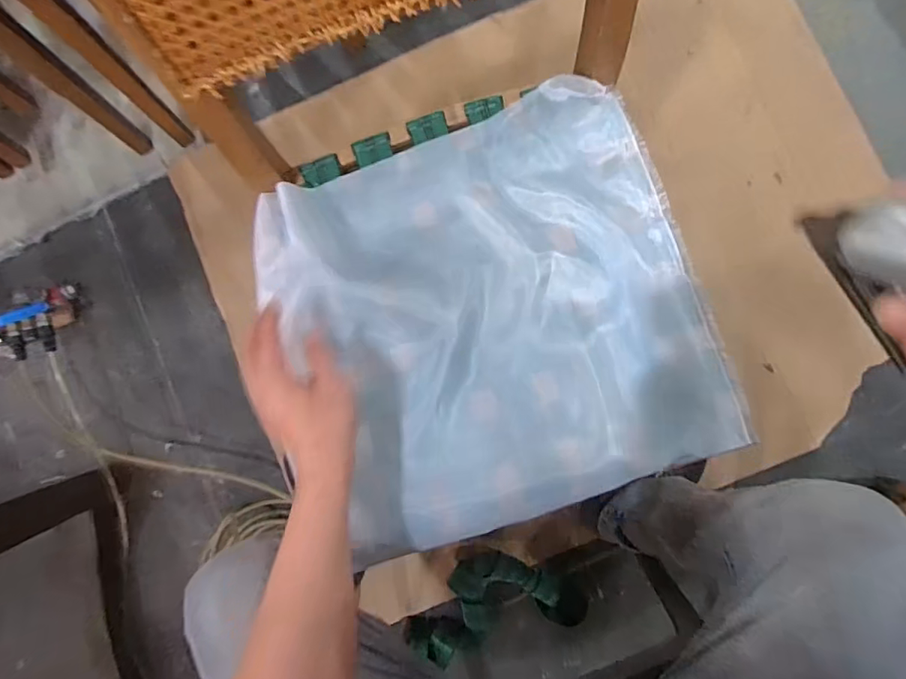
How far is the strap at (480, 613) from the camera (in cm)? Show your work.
Opposite edges: (404, 638), (574, 582)
Real size ≈ 31.2 cm
Size in pixels = √((574 − 404)² + (638 − 582)²) = 179 px
Focal length ≈ 530 px
Distance = focal length × real size ÷ size in pixels = 530 × 31.2 ÷ 179 = 92.4 cm
